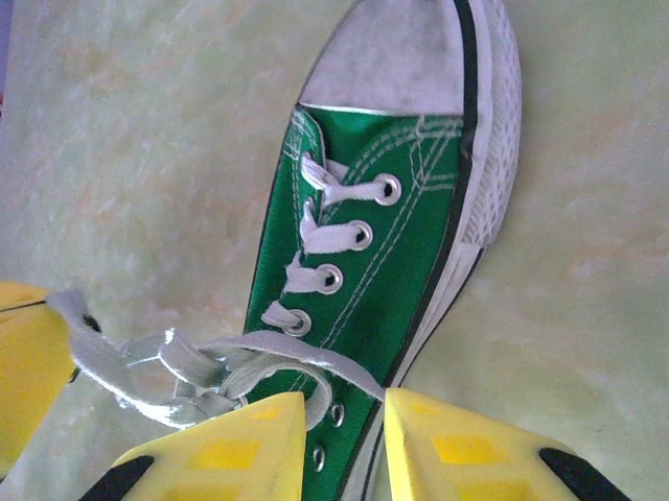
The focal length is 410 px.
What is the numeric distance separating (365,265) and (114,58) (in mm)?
325

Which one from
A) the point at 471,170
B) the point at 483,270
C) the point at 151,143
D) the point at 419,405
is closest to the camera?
the point at 419,405

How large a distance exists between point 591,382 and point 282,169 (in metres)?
0.131

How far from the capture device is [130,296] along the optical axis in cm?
28.2

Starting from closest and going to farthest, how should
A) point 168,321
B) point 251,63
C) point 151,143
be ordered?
1. point 251,63
2. point 168,321
3. point 151,143

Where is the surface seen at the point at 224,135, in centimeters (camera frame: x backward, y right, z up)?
(-23.8, -6.6, 6.8)

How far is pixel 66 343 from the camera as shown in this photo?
0.108 meters

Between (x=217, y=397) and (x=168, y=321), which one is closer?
(x=217, y=397)

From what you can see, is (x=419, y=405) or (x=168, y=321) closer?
(x=419, y=405)

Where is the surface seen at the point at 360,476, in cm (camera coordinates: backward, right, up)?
(-15.3, 0.9, -8.5)

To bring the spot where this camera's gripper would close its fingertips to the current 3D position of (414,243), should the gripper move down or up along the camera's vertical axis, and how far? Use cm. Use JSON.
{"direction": "up", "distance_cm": 3.9}

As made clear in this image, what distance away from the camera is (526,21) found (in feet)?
0.471

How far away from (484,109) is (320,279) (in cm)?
7.1

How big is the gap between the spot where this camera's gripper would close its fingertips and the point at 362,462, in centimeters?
7.2

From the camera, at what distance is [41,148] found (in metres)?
0.411

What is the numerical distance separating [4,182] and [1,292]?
1.532 ft

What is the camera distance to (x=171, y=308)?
25.1cm

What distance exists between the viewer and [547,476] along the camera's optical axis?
5.7 cm

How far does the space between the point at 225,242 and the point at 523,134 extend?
158 mm

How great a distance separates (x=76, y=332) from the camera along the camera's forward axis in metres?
0.106

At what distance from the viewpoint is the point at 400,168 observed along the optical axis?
0.124 m

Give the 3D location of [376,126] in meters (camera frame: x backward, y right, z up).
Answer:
(-0.127, 0.012, 0.039)

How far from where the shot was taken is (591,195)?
12.7 cm

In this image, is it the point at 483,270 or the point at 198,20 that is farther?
the point at 198,20

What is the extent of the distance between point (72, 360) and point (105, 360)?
0.013 m

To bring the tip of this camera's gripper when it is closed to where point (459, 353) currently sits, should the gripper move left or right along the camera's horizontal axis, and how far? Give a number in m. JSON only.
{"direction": "right", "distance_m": 0.042}

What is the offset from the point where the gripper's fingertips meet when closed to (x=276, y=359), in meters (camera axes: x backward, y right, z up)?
(-0.029, -0.020, 0.004)
